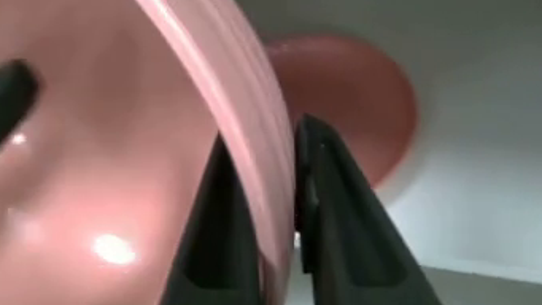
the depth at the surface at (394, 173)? 336 mm
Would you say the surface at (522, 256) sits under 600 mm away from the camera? Yes
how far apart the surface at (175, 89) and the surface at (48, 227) 66 mm
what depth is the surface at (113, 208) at 163 mm
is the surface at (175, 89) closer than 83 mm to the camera No
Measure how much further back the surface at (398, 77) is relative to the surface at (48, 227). 193 mm
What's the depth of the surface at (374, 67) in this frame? 368 mm
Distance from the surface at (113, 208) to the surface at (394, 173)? 216 mm
